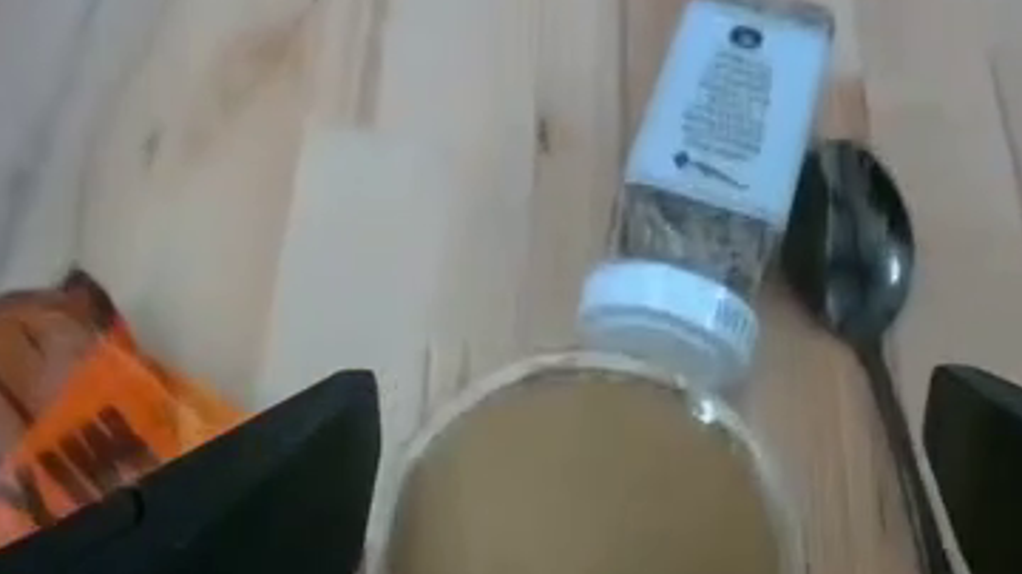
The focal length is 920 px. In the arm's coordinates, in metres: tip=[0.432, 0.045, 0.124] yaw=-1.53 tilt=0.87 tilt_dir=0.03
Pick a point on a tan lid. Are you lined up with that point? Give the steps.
Tan lid: at (580, 558)
Spot straight below the gripper: (656, 467)
Gap right in the picture ≈ -0.011 m
Gap up in the picture ≈ -0.013 m
Picture right, in the arm's axes = (cos(yaw), sin(yaw)) = (cos(-1.53), sin(-1.53)) = (0.041, -0.999)
Picture up, in the arm's axes = (-sin(yaw), cos(yaw)) = (0.999, 0.041)
Move = gap right · picture right + gap up · picture up = -0.011 · (0.041, -0.999) + (-0.013) · (0.999, 0.041) = (-0.013, 0.010) m
Goal = tip + move = (0.432, 0.045) + (-0.013, 0.010) = (0.419, 0.055) m
Length of the move = √((-0.013)² + 0.010²) = 0.016 m
Lined up (within 0.02 m)? 0.016 < 0.02, so yes
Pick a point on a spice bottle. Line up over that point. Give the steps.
Spice bottle: at (713, 123)
Spot straight below the gripper: (656, 467)
Gap right in the picture ≈ 0.023 m
Gap up in the picture ≈ 0.108 m
Picture right, in the arm's axes = (cos(yaw), sin(yaw)) = (cos(-1.53), sin(-1.53)) = (0.041, -0.999)
Picture up, in the arm's axes = (-sin(yaw), cos(yaw)) = (0.999, 0.041)
Move = gap right · picture right + gap up · picture up = 0.023 · (0.041, -0.999) + 0.108 · (0.999, 0.041) = (0.109, -0.019) m
Goal = tip + move = (0.432, 0.045) + (0.109, -0.019) = (0.541, 0.026) m
Length of the move = √(0.109² + (-0.019)²) = 0.111 m
Lined up to begin with (within 0.02 m)? 0.111 ≥ 0.02, so no
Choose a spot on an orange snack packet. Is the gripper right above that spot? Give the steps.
Orange snack packet: at (35, 421)
Spot straight below the gripper: (656, 467)
Gap right in the picture ≈ -0.138 m
Gap up in the picture ≈ 0.034 m
Picture right, in the arm's axes = (cos(yaw), sin(yaw)) = (cos(-1.53), sin(-1.53)) = (0.041, -0.999)
Picture up, in the arm's axes = (-sin(yaw), cos(yaw)) = (0.999, 0.041)
Move = gap right · picture right + gap up · picture up = -0.138 · (0.041, -0.999) + 0.034 · (0.999, 0.041) = (0.028, 0.139) m
Goal = tip + move = (0.432, 0.045) + (0.028, 0.139) = (0.460, 0.184) m
Length of the move = √(0.028² + 0.139²) = 0.142 m
Lined up (within 0.02 m)? 0.142 ≥ 0.02, so no
